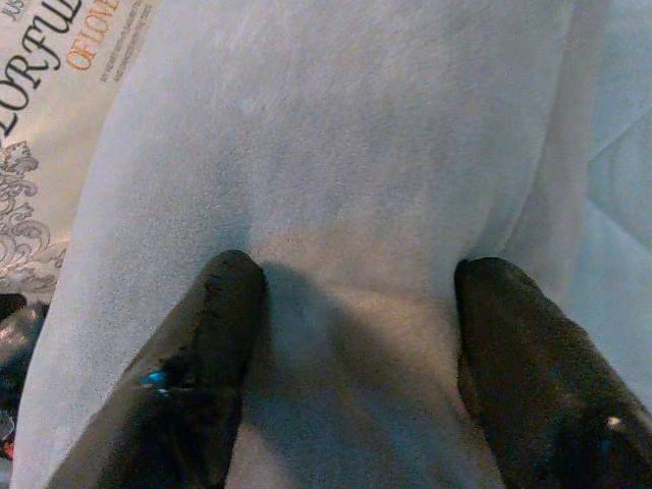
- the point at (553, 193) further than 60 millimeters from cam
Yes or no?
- yes
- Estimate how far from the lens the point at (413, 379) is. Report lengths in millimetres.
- 85 millimeters
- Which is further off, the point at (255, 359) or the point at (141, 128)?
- the point at (141, 128)
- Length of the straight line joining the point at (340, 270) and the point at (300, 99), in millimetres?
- 43 millimeters
